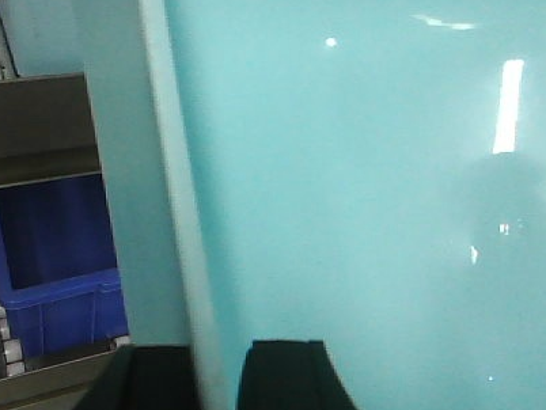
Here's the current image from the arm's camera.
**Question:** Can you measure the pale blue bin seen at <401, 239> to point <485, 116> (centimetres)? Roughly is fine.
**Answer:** about 6 centimetres

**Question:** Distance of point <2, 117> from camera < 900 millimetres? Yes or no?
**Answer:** yes

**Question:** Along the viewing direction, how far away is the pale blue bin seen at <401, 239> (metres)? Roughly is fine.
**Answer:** about 0.24 metres

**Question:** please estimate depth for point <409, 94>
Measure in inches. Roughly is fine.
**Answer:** about 10 inches

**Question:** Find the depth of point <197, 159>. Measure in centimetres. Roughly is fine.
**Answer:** about 21 centimetres

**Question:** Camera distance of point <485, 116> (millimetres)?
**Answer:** about 264 millimetres

